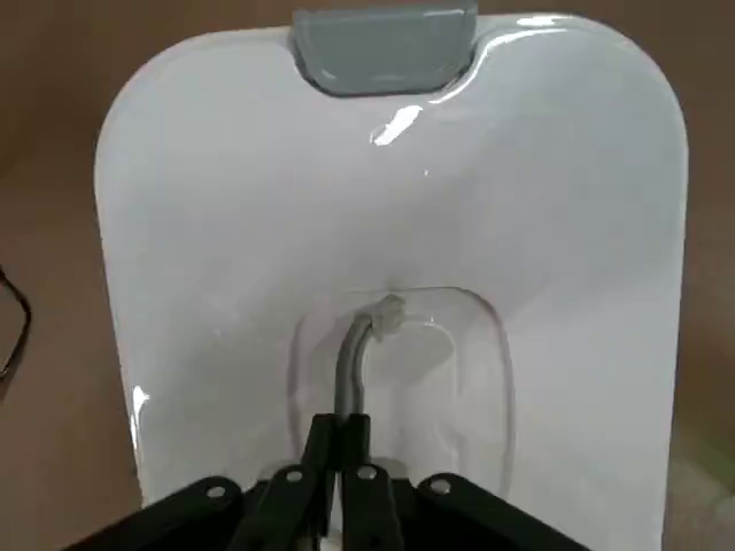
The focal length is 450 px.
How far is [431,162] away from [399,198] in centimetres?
1.8

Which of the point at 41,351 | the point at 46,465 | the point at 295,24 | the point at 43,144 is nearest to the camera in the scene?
the point at 295,24

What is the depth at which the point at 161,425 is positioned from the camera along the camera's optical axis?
177 mm

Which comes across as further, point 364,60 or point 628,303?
point 628,303

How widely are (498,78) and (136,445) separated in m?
0.199

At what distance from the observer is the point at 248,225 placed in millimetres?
169

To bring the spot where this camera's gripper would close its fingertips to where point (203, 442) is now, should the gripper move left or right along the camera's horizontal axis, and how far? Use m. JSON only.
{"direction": "left", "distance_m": 0.059}

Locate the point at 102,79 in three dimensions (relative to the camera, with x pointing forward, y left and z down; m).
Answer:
(0.380, 0.229, -0.171)

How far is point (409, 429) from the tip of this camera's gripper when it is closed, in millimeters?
46

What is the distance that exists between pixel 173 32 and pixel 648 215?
384 mm

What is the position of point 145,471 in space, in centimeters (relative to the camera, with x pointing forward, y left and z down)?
(17.7, 9.0, 7.8)

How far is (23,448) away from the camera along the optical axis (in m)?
0.475

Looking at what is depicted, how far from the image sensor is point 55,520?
50.2 cm

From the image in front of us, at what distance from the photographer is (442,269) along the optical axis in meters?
0.180

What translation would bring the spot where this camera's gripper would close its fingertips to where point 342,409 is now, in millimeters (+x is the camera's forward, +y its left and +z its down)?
(22, 2, -2)

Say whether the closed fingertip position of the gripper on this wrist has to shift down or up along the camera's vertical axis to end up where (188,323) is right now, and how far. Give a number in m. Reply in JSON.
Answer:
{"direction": "up", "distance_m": 0.037}

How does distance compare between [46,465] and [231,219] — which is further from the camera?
[46,465]

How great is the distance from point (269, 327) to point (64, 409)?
1.366 feet

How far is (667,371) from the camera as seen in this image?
0.186 m

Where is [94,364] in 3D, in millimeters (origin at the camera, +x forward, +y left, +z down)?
(451, 280, 89)

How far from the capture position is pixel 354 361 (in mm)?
179

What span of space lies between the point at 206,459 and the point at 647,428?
187 millimetres

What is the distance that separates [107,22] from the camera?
1.206 feet

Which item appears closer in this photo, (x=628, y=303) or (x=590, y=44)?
(x=590, y=44)

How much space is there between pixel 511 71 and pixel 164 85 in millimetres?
123

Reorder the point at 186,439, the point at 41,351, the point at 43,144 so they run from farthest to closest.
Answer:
the point at 41,351, the point at 43,144, the point at 186,439

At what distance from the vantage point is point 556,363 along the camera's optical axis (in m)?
0.187
